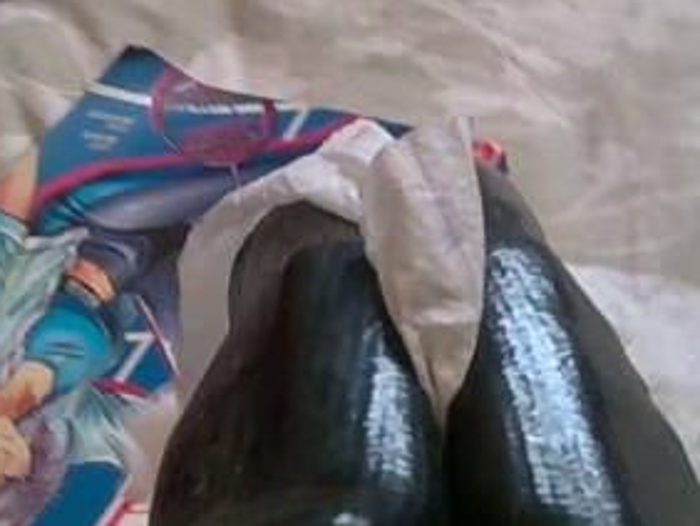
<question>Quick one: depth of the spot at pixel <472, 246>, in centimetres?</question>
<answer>7 centimetres from the camera.</answer>
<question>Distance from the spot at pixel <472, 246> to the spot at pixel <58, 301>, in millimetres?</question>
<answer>Close to 247 millimetres.</answer>
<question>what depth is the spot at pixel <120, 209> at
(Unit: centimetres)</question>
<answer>Maybe 32 centimetres.</answer>
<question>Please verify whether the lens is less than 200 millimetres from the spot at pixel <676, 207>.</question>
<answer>No.</answer>
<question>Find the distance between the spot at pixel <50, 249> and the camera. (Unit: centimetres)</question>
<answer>Looks like 31 centimetres.</answer>
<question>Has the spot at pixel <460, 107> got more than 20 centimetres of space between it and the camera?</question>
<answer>Yes.</answer>
